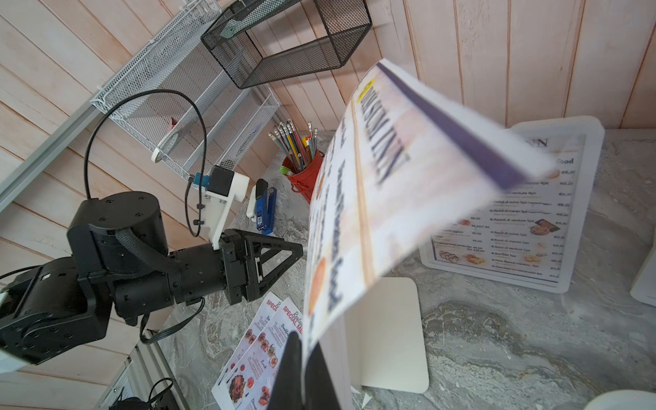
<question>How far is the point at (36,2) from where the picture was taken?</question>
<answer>Looks like 43.5 centimeters.</answer>
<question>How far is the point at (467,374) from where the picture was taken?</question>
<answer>Looks like 35.1 centimeters.</answer>
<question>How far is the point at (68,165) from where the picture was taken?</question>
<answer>Looks like 51.0 centimeters.</answer>
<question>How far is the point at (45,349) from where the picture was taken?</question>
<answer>Looks like 21.2 centimeters.</answer>
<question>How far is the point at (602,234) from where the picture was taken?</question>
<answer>Looks like 37.1 centimeters.</answer>
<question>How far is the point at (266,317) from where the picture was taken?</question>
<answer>Looks like 53.7 centimeters.</answer>
